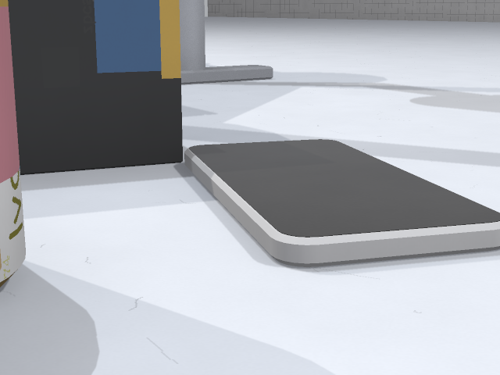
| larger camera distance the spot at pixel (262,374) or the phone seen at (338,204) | The phone seen at (338,204) |
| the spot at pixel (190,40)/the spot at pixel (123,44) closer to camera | The spot at pixel (123,44) |
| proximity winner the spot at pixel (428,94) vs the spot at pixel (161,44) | The spot at pixel (161,44) |
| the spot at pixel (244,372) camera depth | 5.7 inches |
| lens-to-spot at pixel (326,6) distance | 164.4 inches |
